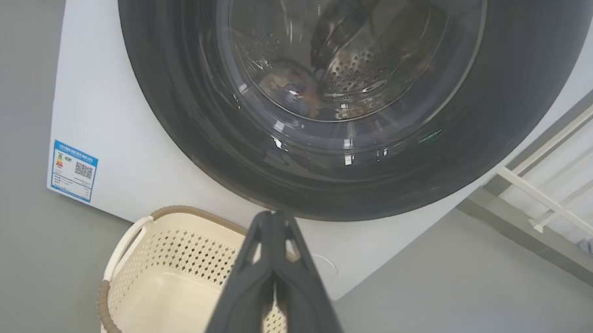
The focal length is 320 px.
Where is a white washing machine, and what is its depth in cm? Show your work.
Position in the image: (316, 74)
Edge pixels: (52, 115), (561, 115)
Apparent size = 561 - 52 = 509 px
True size: about 65.3 cm
Depth = focal length * true size / apparent size = 320 * 65.3 / 509 = 41.1 cm
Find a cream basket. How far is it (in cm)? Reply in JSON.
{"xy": [173, 256], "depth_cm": 52.2}
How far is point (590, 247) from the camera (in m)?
1.47
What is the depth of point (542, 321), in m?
1.02
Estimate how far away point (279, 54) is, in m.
0.40
